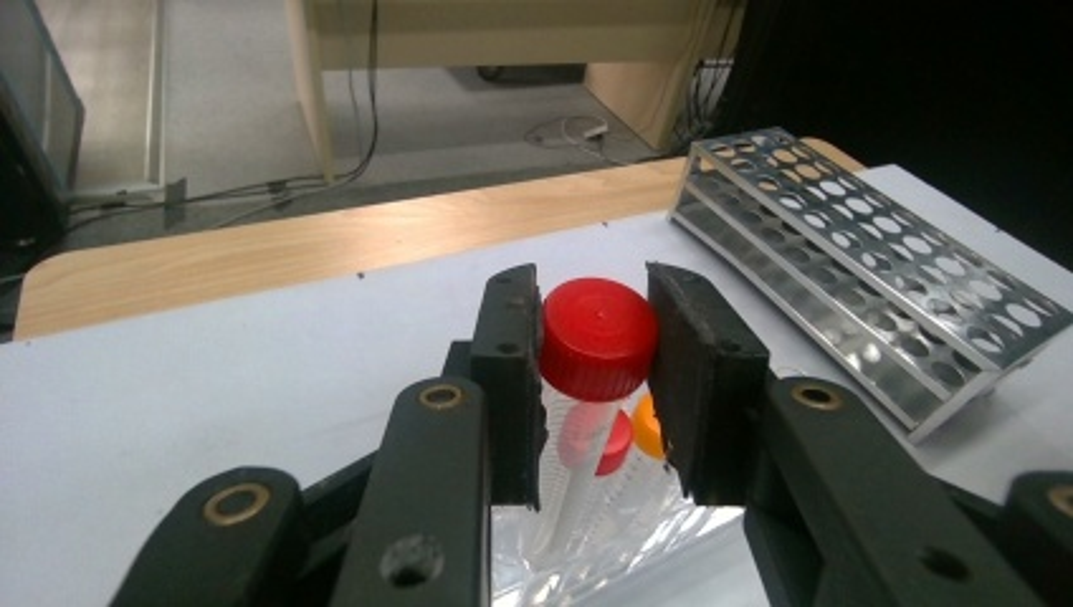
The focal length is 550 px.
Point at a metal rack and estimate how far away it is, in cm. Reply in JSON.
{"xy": [930, 322], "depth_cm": 30.6}
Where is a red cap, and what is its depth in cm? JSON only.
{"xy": [598, 347], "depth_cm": 9.5}
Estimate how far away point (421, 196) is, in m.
1.654
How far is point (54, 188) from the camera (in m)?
1.195
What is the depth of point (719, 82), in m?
1.940
